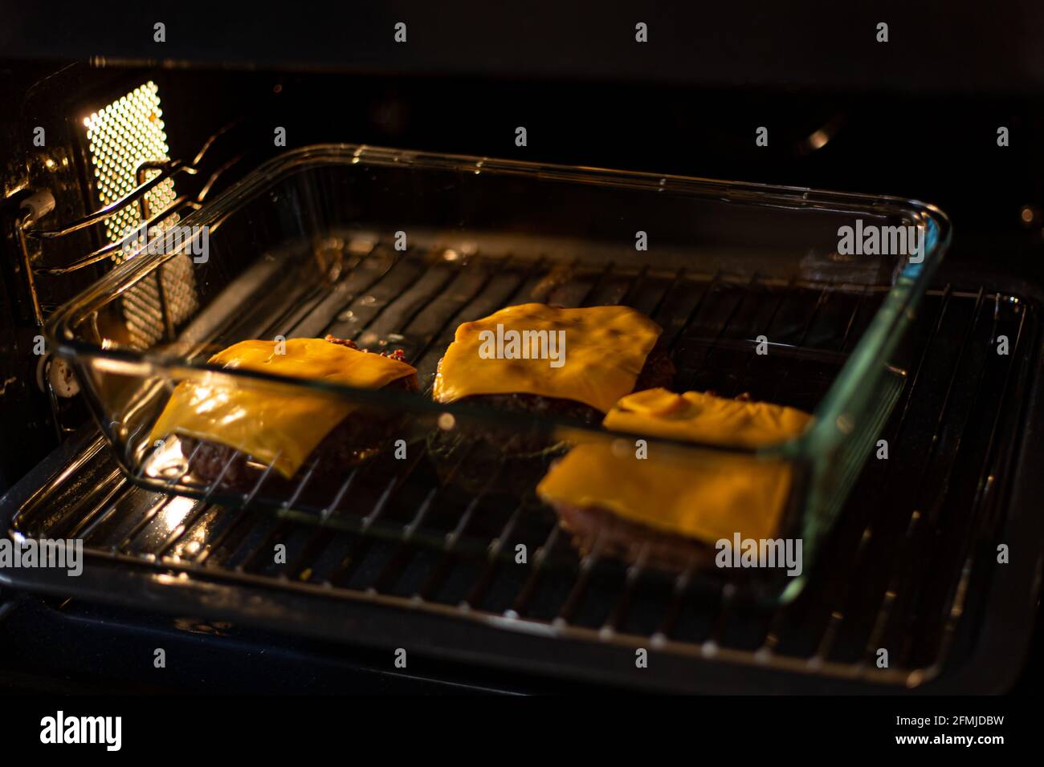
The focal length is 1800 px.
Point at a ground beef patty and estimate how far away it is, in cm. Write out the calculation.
Pixel: (562, 407)
Opposite edges: (474, 434), (672, 370)
Size in the image = √((672 - 474)² + (434 - 370)²) = 208 px
Physical size ≈ 8.2 cm
Distance from the camera = focal length × physical size / size in the image = 1800 × 8.2 / 208 = 71.0 cm
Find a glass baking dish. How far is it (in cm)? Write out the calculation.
Pixel: (484, 263)
Opposite edges: (46, 332), (911, 319)
Size in the image = √((911 - 46)² + (332 - 319)²) = 865 px
Physical size ≈ 38.1 cm
Distance from the camera = focal length × physical size / size in the image = 1800 × 38.1 / 865 = 79.3 cm
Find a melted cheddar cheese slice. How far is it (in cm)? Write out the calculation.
Pixel: (685, 472)
Opposite edges: (547, 472), (787, 464)
Size in the image = √((787 - 547)² + (472 - 464)²) = 240 px
Physical size ≈ 8.4 cm
Distance from the camera = focal length × physical size / size in the image = 1800 × 8.4 / 240 = 63.0 cm
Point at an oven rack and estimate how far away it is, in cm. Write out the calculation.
Pixel: (595, 594)
Opposite edges: (18, 535), (1005, 484)
Size in the image = √((1005 - 18)² + (535 - 484)²) = 988 px
Physical size ≈ 36.5 cm
Distance from the camera = focal length × physical size / size in the image = 1800 × 36.5 / 988 = 66.5 cm
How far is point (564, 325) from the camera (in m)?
0.75
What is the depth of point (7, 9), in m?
0.67
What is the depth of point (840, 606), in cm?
63.1
